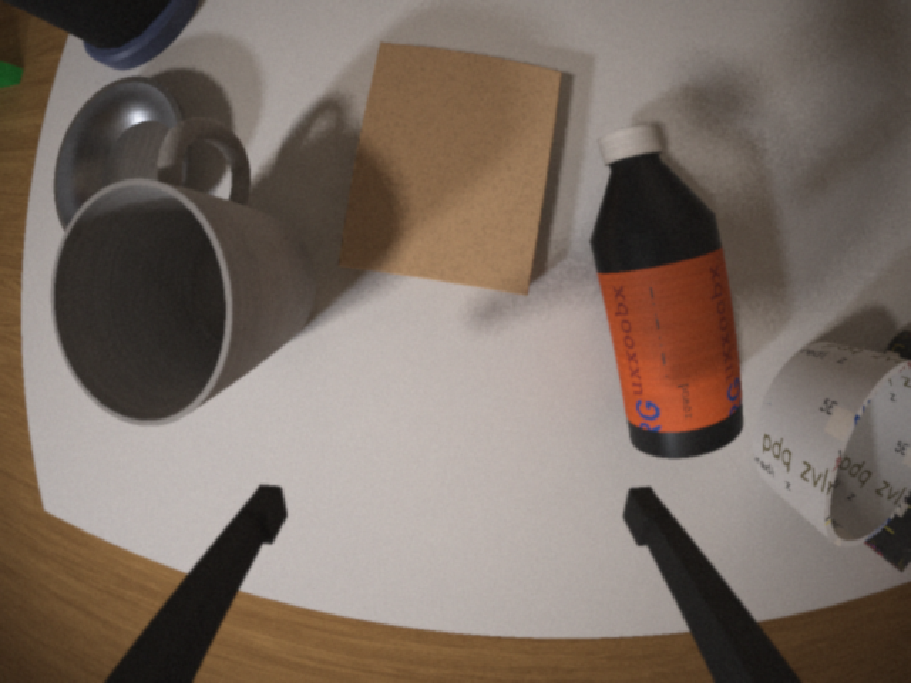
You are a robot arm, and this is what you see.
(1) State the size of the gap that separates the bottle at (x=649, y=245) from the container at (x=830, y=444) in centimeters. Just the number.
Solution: 5
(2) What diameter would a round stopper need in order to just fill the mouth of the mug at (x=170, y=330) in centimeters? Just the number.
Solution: 8
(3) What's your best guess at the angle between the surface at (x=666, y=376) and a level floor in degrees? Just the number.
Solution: 38
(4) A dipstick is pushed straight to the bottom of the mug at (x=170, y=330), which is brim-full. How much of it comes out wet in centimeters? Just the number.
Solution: 11
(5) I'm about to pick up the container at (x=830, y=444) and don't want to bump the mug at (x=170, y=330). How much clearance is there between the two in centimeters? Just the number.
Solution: 28
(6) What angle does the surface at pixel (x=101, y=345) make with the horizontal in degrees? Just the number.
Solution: 89
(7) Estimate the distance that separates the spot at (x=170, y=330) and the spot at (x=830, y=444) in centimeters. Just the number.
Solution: 36
